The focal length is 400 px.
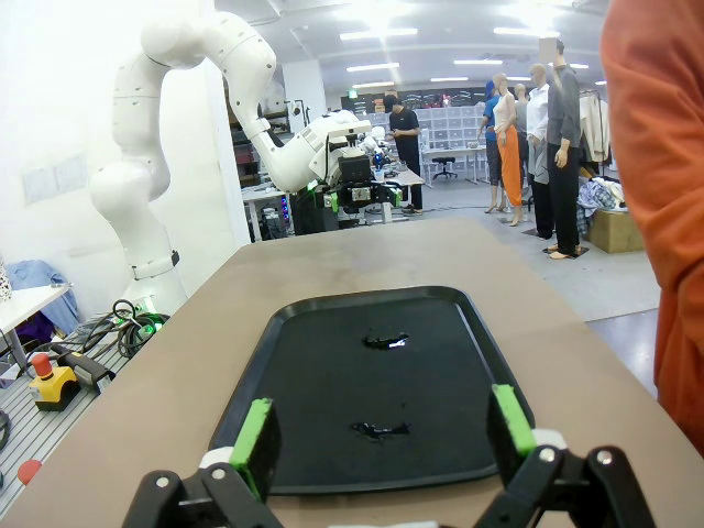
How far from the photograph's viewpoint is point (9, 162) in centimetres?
179.3

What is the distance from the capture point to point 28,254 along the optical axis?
2018 mm

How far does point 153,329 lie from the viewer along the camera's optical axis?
0.787 meters

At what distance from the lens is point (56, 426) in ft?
1.719

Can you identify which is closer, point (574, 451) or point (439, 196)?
point (574, 451)

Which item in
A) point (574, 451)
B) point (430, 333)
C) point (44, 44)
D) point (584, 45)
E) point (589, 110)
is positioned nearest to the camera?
point (574, 451)

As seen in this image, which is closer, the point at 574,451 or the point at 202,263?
the point at 574,451

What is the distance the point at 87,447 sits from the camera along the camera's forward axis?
31.3 centimetres

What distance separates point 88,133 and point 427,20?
374.8 centimetres

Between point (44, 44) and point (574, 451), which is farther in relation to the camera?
point (44, 44)

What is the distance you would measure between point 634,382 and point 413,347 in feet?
0.733

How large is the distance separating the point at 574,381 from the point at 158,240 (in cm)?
81.9

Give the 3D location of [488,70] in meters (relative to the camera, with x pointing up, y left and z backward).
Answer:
(2.845, -1.999, -4.796)

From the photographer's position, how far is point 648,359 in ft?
5.001

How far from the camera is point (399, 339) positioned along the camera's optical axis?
16.68 inches

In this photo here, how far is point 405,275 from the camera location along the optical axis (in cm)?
60.1

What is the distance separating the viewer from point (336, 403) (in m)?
0.341

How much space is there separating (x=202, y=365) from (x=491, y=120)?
4.435 meters

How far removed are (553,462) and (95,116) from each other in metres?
2.312

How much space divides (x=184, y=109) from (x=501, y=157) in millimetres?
3525

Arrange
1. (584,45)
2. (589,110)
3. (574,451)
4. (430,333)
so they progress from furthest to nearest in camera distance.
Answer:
(584,45), (589,110), (430,333), (574,451)

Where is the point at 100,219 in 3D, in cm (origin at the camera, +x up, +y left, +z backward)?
(32.1, 135.9, -194.2)

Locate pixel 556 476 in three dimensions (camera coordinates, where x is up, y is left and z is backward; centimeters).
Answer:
(-4.9, -5.2, -8.0)
